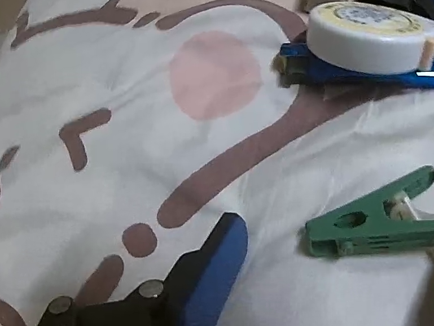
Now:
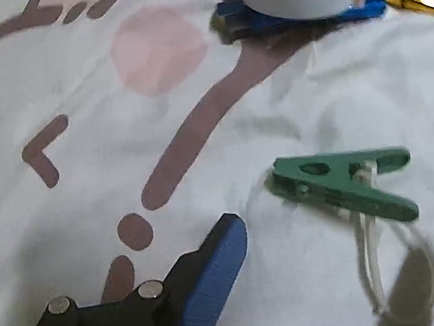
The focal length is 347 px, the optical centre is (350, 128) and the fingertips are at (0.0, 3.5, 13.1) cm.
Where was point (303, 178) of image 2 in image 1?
[338, 235]
